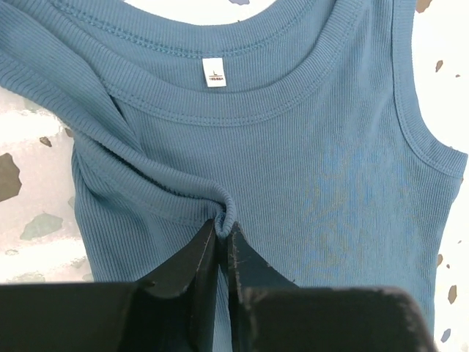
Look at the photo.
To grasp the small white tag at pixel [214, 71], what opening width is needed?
0.011 m
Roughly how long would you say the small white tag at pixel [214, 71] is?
0.016 m
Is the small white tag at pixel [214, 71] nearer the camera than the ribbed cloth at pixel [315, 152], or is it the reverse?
The small white tag
